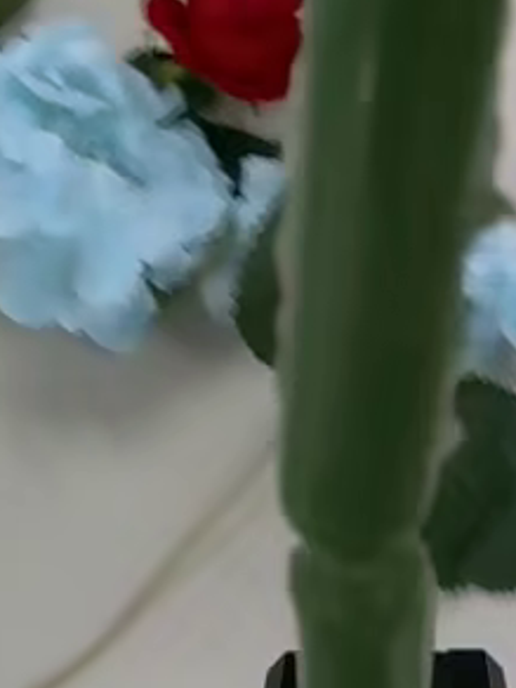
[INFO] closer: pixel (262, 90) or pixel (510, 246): Pixel (510, 246)
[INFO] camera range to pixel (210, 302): 0.475 m
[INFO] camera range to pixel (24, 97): 0.436 m
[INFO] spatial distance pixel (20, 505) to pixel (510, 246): 0.268 m
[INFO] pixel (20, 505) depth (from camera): 0.482 m
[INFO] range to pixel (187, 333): 0.476 m
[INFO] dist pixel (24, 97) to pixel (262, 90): 0.116 m
